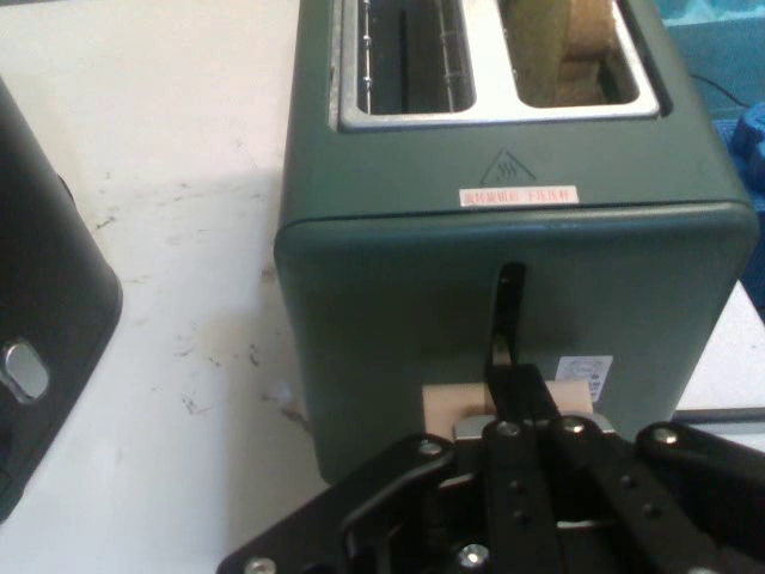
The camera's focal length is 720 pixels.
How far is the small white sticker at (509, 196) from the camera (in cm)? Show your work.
Real span ≈ 3.0 cm
Edge pixels: (459, 198), (577, 194)
Span in the image = sqrt((577 - 459)^2 + (198 - 194)^2) = 118 px
Distance = focal length * real span / span in the image = 720 * 3.0 / 118 = 18.3 cm
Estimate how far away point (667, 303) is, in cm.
20.2
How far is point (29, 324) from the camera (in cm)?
29.9
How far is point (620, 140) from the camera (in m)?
0.200
